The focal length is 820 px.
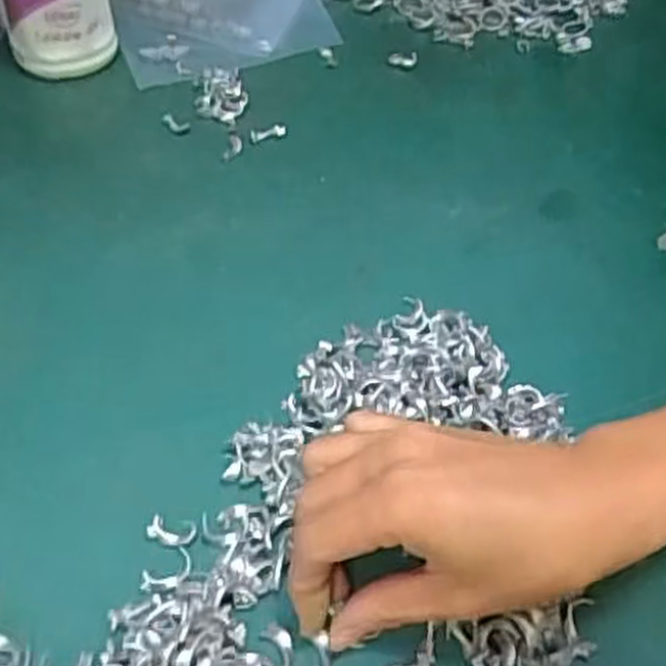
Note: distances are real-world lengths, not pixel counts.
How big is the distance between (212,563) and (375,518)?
3.67 inches

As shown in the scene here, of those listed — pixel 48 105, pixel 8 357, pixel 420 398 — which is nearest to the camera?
pixel 420 398

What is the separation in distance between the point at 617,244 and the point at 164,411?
260 millimetres

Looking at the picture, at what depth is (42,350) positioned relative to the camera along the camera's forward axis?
410mm

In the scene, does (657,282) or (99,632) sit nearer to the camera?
(99,632)

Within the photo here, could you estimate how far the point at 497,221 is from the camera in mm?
470

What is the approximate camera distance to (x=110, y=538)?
34.6 cm

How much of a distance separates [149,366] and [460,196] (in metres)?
0.202

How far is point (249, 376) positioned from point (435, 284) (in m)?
0.108

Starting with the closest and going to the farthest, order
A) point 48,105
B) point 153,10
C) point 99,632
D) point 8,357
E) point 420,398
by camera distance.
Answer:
point 99,632, point 420,398, point 8,357, point 48,105, point 153,10

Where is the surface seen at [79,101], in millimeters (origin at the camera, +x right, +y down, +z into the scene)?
(-165, -153, 548)

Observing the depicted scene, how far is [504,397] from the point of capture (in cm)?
37.1

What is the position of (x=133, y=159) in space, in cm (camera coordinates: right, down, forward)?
(-12.1, -10.6, 50.9)

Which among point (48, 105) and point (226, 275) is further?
point (48, 105)

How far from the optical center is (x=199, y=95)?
55.1 centimetres

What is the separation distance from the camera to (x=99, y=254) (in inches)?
17.77

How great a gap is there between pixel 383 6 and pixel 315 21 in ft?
0.207

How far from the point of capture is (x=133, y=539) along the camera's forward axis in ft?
1.131

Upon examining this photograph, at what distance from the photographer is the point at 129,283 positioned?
43.8cm

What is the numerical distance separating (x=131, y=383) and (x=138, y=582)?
99 mm

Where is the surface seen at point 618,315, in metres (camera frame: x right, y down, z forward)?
(0.149, -0.009, 0.417)

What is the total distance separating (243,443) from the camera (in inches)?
14.41

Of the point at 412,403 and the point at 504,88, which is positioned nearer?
the point at 412,403
